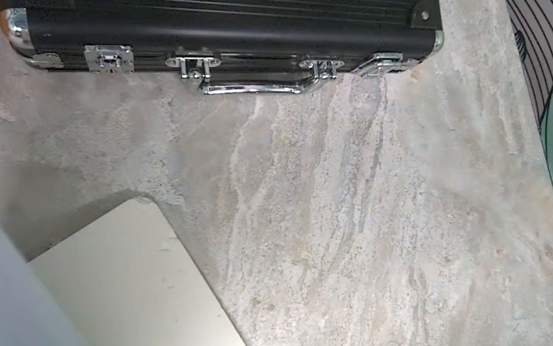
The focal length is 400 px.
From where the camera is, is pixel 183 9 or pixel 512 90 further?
pixel 512 90

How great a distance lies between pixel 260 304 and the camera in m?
0.31

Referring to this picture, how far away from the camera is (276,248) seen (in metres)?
0.32

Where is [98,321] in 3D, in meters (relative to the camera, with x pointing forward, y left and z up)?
(0.277, 0.117, -0.092)

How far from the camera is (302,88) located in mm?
325

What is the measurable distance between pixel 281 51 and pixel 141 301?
0.19 meters

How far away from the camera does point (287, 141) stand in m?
0.33

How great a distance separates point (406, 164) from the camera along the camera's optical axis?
14.40 inches

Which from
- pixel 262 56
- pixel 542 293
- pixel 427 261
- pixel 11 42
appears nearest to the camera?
pixel 11 42

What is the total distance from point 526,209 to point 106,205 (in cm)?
39.9

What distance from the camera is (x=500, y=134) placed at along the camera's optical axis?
0.40 meters

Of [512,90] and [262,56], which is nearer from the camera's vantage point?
[262,56]

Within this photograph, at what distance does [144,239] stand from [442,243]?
0.26 metres

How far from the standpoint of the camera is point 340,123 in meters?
0.35

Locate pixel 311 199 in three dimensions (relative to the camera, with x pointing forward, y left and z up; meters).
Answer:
(0.333, -0.029, -0.020)

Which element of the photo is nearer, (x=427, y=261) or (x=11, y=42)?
(x=11, y=42)

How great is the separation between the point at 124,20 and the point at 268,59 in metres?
0.10

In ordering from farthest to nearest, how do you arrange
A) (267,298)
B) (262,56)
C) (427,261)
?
(427,261), (267,298), (262,56)

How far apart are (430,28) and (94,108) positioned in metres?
0.25

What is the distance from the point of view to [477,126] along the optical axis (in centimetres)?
39.7

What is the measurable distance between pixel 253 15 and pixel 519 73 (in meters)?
0.32

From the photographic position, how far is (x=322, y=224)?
33.4 centimetres

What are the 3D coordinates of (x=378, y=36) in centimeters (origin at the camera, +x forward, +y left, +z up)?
(29.1, -7.5, 9.4)
